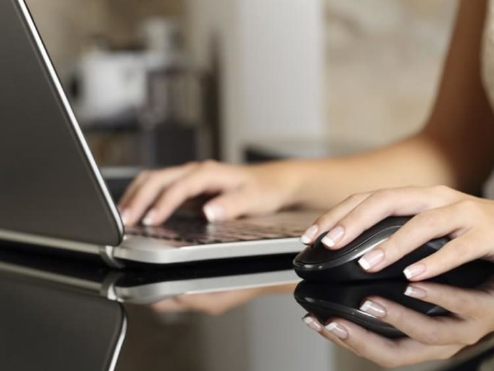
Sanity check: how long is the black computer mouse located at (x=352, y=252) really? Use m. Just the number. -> 0.093
